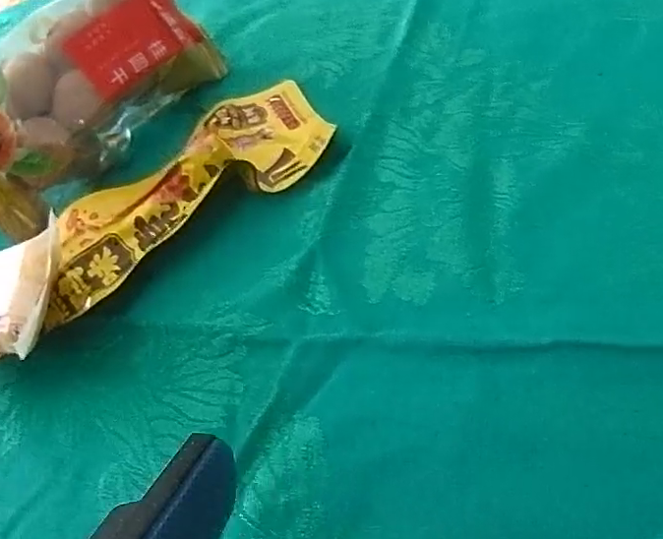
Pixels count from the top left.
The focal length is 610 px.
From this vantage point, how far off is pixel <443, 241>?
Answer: 170 mm.
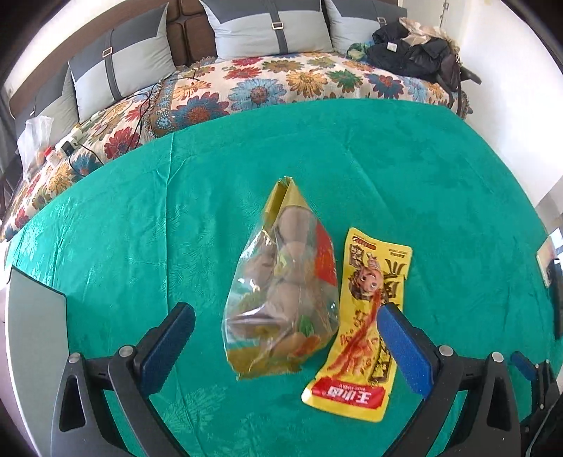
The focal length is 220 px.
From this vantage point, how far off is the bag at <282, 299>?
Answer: 105 mm.
